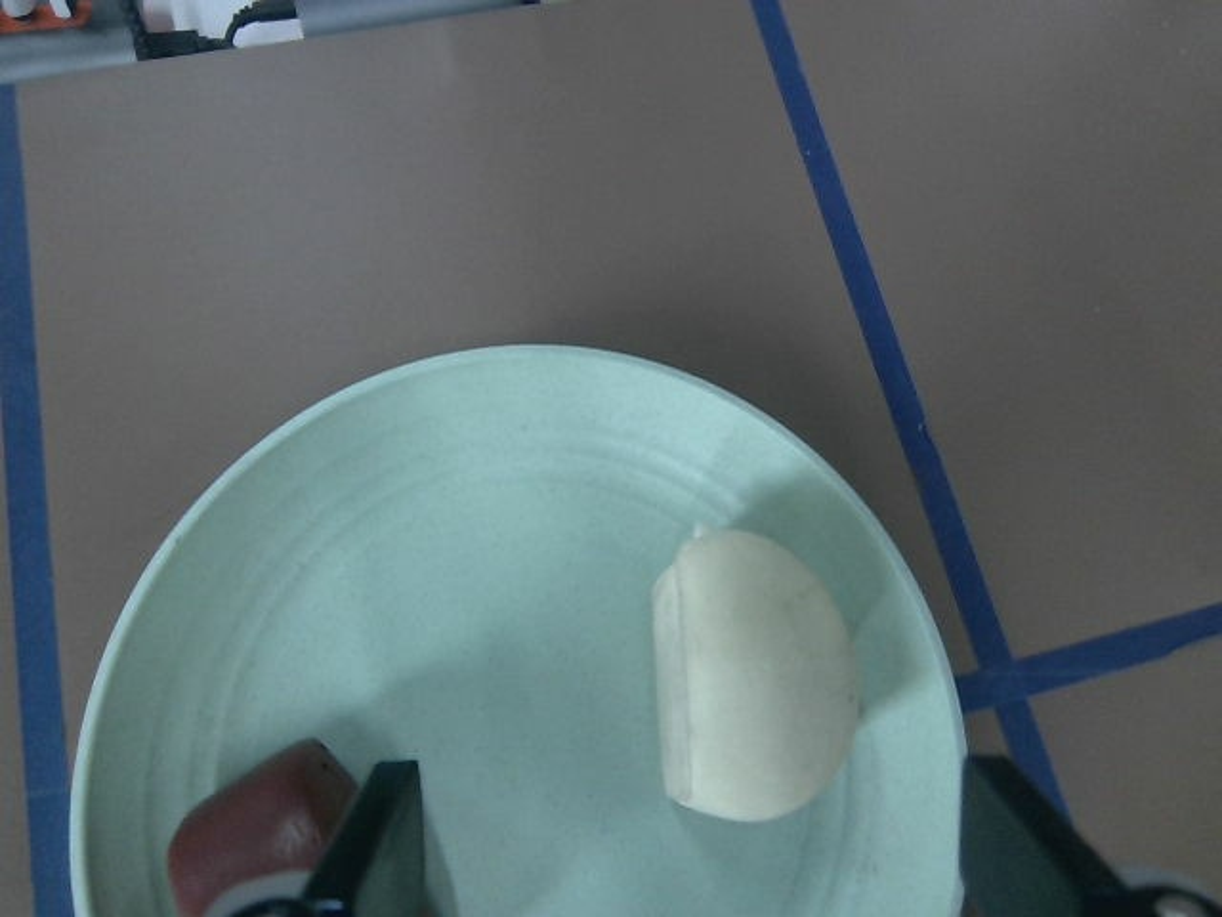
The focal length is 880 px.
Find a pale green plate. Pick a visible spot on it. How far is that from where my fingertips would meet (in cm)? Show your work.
Where the fingertips would meet: at (684, 778), depth ~ 16.0 cm
Pale green plate: at (417, 574), depth ~ 22.8 cm
Ahead = object depth - fingertip depth = 22.8 - 16.0 = 6.8 cm
Right of the fingertips ~ -6.4 cm
Down from the fingertips ~ -2.8 cm
Distance = sqrt(ahead**2 + right**2 + down**2) = sqrt(6.8**2 + (-6.4)**2 + (-2.8)**2) = 9.7 cm
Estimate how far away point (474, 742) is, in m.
0.218
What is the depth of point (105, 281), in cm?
24.9
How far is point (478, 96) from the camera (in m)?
0.277
